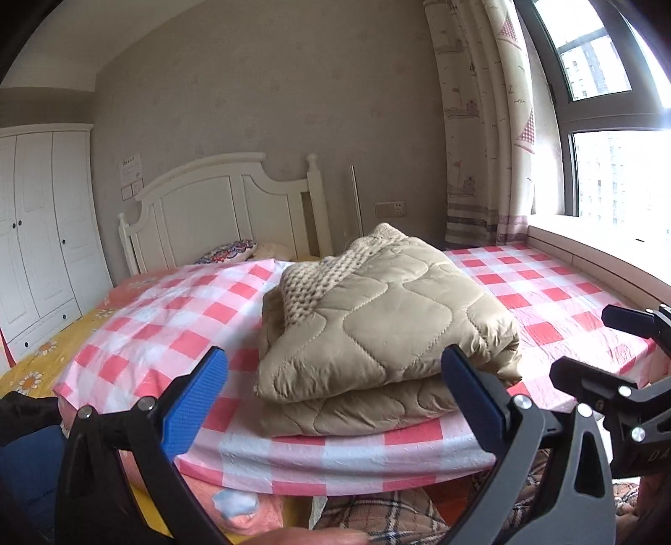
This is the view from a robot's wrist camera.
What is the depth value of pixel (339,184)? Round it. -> 133 centimetres
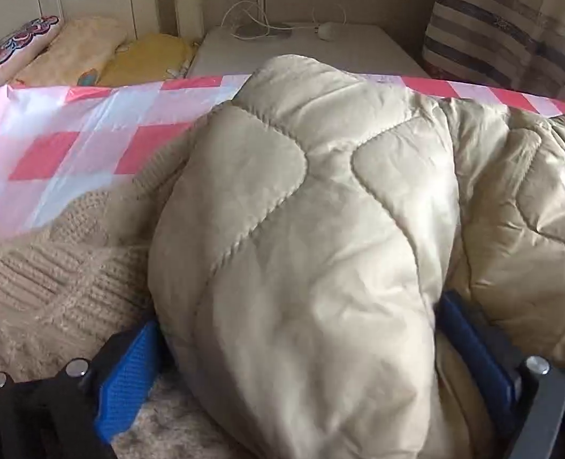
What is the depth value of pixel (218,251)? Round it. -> 9 centimetres
